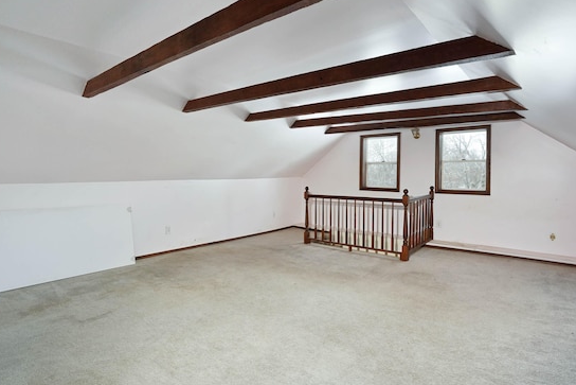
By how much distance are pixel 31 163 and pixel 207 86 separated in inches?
84.7

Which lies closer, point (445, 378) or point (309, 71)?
point (445, 378)

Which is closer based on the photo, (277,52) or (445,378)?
(445,378)

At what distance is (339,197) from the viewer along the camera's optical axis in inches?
220

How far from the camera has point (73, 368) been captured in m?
2.34

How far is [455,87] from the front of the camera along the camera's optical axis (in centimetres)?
315

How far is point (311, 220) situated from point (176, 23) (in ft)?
20.1

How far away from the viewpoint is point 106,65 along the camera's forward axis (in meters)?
3.05

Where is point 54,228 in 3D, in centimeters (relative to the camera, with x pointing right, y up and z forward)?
(-291, -44, 424)

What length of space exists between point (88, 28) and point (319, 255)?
4.10m

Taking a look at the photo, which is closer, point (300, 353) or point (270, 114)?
point (300, 353)

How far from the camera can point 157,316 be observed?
311cm

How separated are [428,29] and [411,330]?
2.40m

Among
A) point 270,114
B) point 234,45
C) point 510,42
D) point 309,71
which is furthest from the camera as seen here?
point 270,114

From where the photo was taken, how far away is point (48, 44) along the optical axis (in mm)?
2722

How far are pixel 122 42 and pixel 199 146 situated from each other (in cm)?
236

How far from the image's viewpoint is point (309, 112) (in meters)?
4.28

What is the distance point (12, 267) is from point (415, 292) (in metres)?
4.62

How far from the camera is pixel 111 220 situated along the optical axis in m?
4.73

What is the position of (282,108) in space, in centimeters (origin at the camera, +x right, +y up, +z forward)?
(-8, 120, 459)

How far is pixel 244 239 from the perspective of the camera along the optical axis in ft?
21.4

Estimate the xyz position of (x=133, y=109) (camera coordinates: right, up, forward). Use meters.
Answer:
(-1.75, 0.95, 3.75)

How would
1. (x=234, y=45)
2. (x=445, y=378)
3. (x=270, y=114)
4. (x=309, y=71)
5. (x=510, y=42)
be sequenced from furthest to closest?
(x=270, y=114) → (x=309, y=71) → (x=234, y=45) → (x=445, y=378) → (x=510, y=42)
